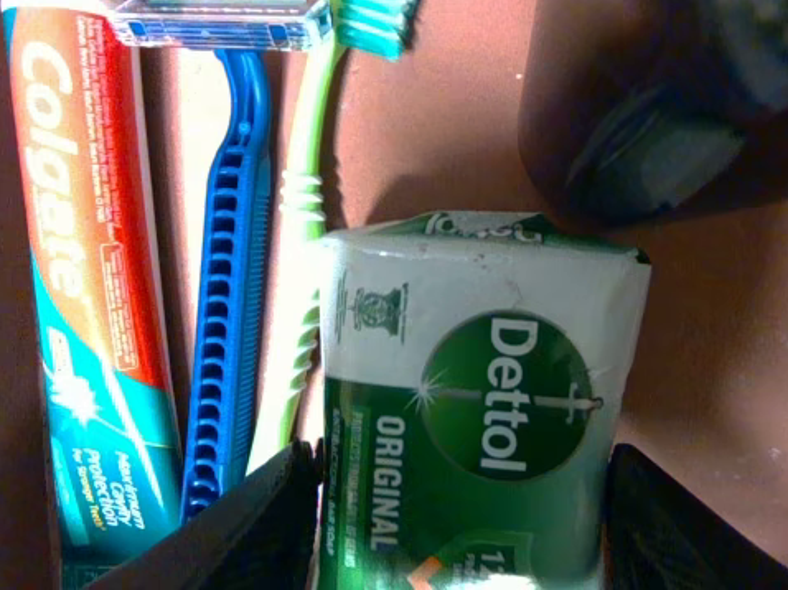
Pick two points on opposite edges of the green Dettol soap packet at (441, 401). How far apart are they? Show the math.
Actual span: about 4.6 cm
Edge pixels: (325, 400), (620, 403)
Apparent span = sqrt((620 - 325)^2 + (403 - 400)^2) = 295 px
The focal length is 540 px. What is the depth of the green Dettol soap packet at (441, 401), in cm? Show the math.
Distance from the camera = focal length * actual span / apparent span = 540 * 4.6 / 295 = 8.4 cm
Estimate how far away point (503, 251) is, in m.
0.077
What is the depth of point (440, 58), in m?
0.110
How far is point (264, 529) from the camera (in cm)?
7.0
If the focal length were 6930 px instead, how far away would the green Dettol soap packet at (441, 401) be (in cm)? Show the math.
Distance from the camera = focal length * actual span / apparent span = 6930 * 4.6 / 295 = 108.1 cm
